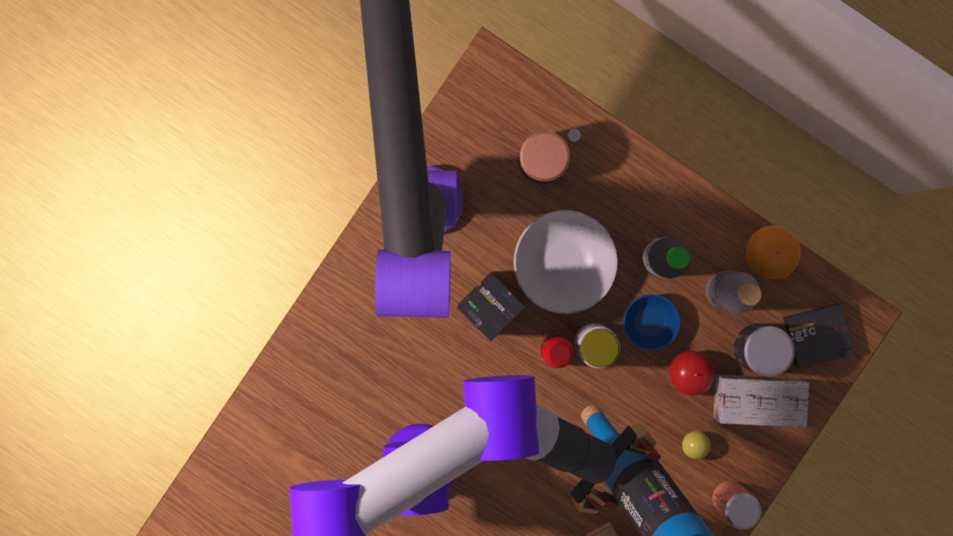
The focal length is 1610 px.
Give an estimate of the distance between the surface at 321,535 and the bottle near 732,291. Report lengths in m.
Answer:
about 0.74 meters
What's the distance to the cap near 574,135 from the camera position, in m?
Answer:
about 2.46 meters
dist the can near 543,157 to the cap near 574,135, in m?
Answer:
about 0.12 meters
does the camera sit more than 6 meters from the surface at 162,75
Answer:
no
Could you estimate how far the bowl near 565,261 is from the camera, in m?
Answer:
about 2.47 meters
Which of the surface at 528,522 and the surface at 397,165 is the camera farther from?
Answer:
the surface at 528,522
